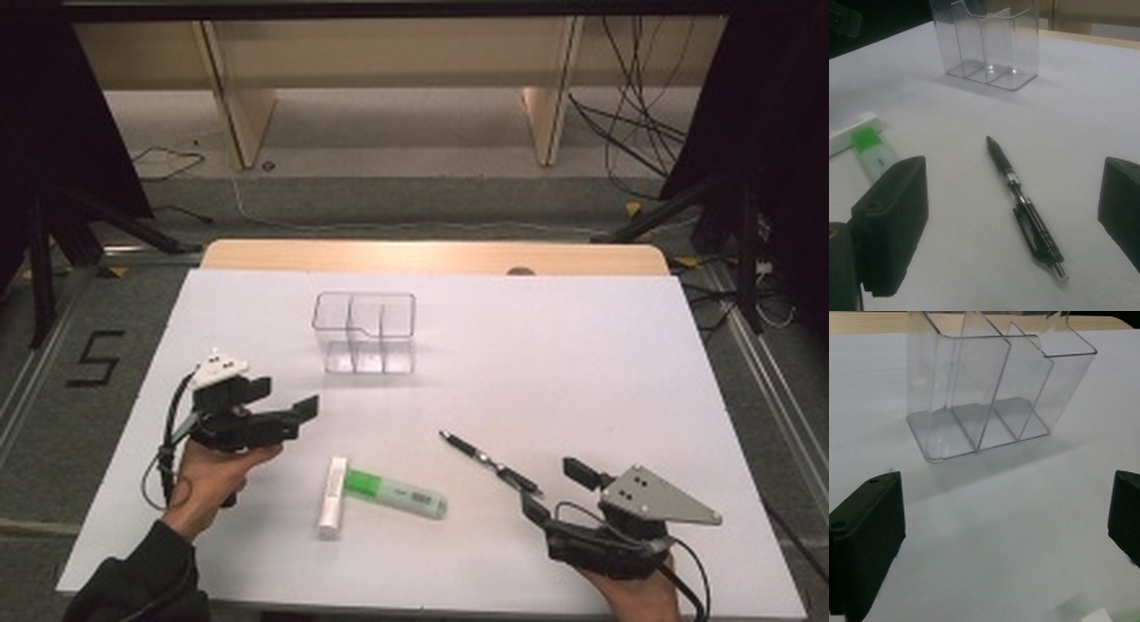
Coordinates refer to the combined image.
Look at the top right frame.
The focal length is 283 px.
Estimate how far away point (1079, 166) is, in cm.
23.5
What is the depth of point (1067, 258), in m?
0.174
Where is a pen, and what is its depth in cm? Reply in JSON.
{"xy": [1025, 208], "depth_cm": 19.6}
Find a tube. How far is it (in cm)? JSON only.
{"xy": [830, 146], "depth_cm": 27.2}
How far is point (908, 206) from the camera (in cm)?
8.1
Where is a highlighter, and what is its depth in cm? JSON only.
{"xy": [872, 152], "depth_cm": 25.3}
